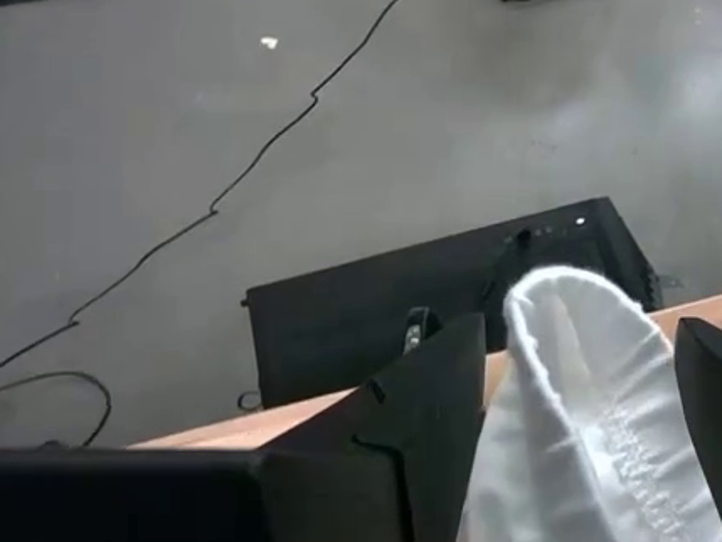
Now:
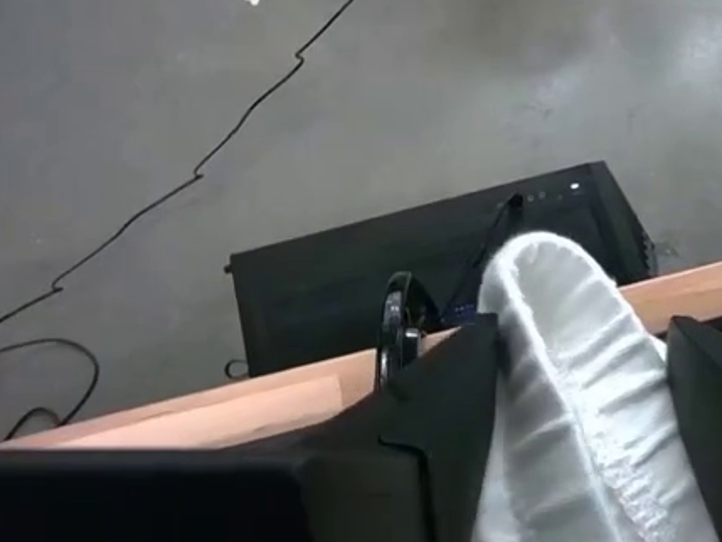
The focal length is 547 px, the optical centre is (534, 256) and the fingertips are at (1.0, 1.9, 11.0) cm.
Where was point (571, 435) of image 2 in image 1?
[580, 451]
